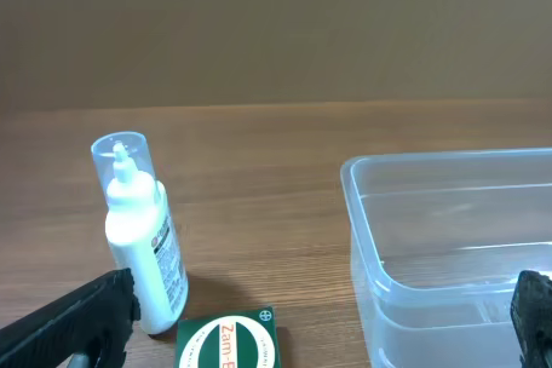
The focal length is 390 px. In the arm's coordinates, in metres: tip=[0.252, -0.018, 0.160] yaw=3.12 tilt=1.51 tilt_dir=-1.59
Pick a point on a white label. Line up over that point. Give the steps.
White label: pixel (165, 240)
Going straight down, the gripper lands: below the picture
Gap right in the picture ≈ -0.101 m
Gap up in the picture ≈ 0.121 m
Picture right, in the arm's axes = (cos(yaw), sin(yaw)) = (cos(3.12), sin(3.12)) = (-1.000, 0.022)
Picture up, in the arm's axes = (-sin(yaw), cos(yaw)) = (-0.022, -1.000)
Move = gap right * picture right + gap up * picture up = -0.101 * (-1.000, 0.022) + 0.121 * (-0.022, -1.000) = (0.098, -0.123) m
New position = tip + move = (0.252, -0.018) + (0.098, -0.123) = (0.350, -0.141) m
Length of the move = sqrt(0.098^2 + (-0.123)^2) = 0.157 m
Lined up to begin with (within 0.02 m)? 0.157 >= 0.02, so no
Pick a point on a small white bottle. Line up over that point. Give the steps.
Small white bottle: pixel (138, 222)
Going straight down, the gripper lands: below the picture
Gap right in the picture ≈ -0.108 m
Gap up in the picture ≈ 0.111 m
Picture right, in the arm's axes = (cos(yaw), sin(yaw)) = (cos(3.12), sin(3.12)) = (-1.000, 0.022)
Picture up, in the arm's axes = (-sin(yaw), cos(yaw)) = (-0.022, -1.000)
Move = gap right * picture right + gap up * picture up = -0.108 * (-1.000, 0.022) + 0.111 * (-0.022, -1.000) = (0.106, -0.113) m
New position = tip + move = (0.252, -0.018) + (0.106, -0.113) = (0.358, -0.131) m
Length of the move = sqrt(0.106^2 + (-0.113)^2) = 0.155 m
Lined up to begin with (within 0.02 m)? 0.155 >= 0.02, so no
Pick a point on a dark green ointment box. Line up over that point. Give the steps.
Dark green ointment box: pixel (230, 339)
Going straight down, the gripper lands: below the picture
Gap right in the picture ≈ -0.055 m
Gap up in the picture ≈ 0.084 m
Picture right, in the arm's axes = (cos(yaw), sin(yaw)) = (cos(3.12), sin(3.12)) = (-1.000, 0.022)
Picture up, in the arm's axes = (-sin(yaw), cos(yaw)) = (-0.022, -1.000)
Move = gap right * picture right + gap up * picture up = -0.055 * (-1.000, 0.022) + 0.084 * (-0.022, -1.000) = (0.053, -0.085) m
New position = tip + move = (0.252, -0.018) + (0.053, -0.085) = (0.305, -0.103) m
Length of the move = sqrt(0.053^2 + (-0.085)^2) = 0.100 m
Lined up to begin with (within 0.02 m)? 0.100 >= 0.02, so no
